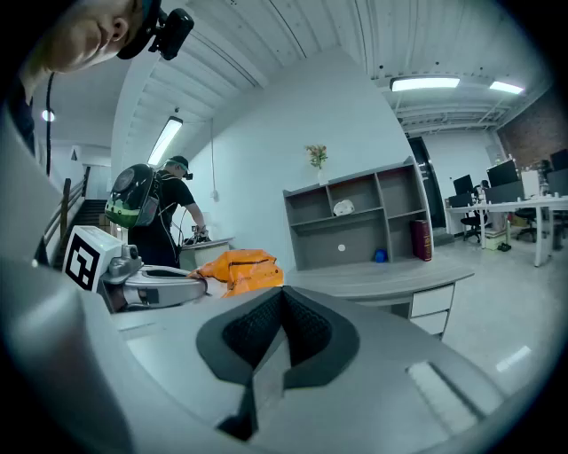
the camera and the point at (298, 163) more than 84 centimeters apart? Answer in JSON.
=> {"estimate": true}
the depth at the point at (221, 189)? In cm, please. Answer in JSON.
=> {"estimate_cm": 152.6}
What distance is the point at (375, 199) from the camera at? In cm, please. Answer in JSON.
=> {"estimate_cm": 80.5}
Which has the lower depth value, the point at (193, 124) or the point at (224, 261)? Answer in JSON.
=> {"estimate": "point at (224, 261)"}
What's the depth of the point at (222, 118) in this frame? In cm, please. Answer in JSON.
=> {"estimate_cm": 154.8}
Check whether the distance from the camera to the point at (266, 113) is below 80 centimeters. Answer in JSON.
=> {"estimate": false}
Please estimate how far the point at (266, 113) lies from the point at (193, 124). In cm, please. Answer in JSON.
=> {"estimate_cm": 143.9}
